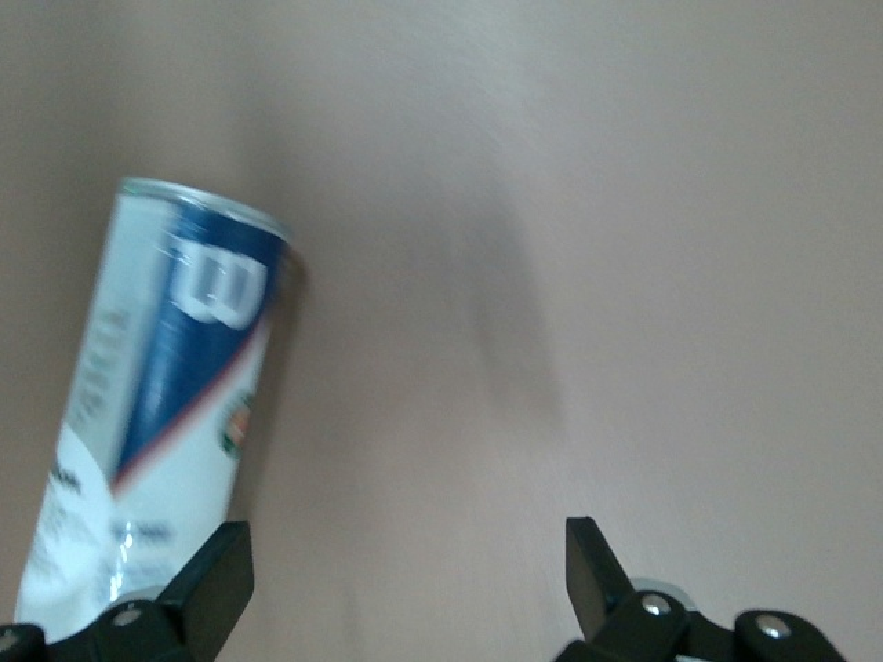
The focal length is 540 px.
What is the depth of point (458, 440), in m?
0.258
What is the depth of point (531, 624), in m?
0.249
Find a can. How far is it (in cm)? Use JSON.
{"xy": [164, 400], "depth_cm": 20.5}
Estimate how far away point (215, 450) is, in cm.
21.8
